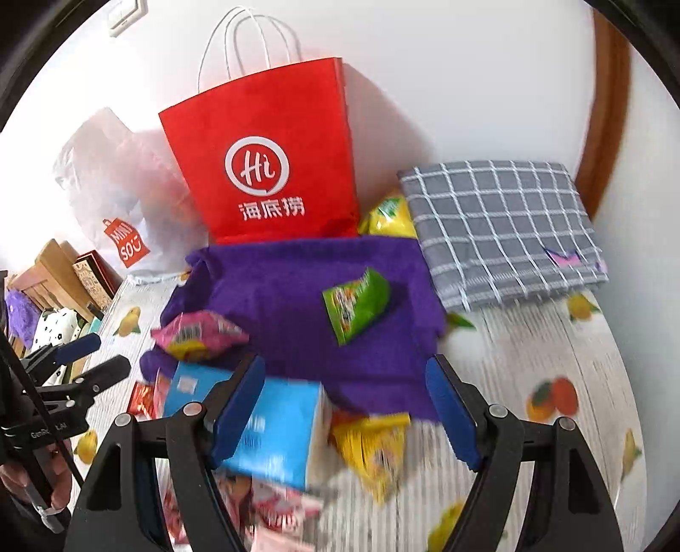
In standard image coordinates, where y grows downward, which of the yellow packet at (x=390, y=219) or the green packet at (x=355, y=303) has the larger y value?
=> the green packet
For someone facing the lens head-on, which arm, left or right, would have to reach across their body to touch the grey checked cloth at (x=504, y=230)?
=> right
